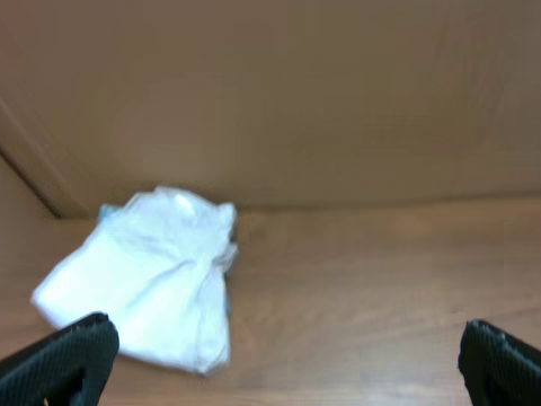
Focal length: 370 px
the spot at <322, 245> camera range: 0.722 meters
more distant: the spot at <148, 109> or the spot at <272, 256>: the spot at <272, 256>
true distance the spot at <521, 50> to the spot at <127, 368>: 0.766 meters
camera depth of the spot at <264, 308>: 0.637 meters
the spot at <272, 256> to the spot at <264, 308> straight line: 0.110 meters
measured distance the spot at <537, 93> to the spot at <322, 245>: 0.448 meters
